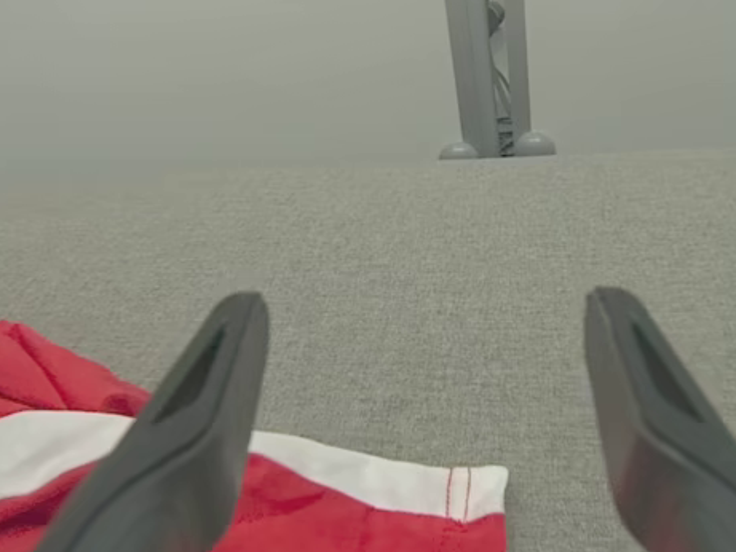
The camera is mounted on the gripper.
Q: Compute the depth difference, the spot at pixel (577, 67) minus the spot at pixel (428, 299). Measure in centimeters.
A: ~37.3 centimeters
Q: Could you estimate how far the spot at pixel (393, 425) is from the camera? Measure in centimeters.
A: ~27.5 centimeters
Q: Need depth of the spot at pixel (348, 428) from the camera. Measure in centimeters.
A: ~27.8 centimeters
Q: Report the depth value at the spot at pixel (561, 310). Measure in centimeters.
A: ~31.2 centimeters
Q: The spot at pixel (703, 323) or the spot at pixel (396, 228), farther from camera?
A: the spot at pixel (396, 228)
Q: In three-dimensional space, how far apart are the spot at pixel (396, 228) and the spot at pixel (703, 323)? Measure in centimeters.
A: ~15.5 centimeters
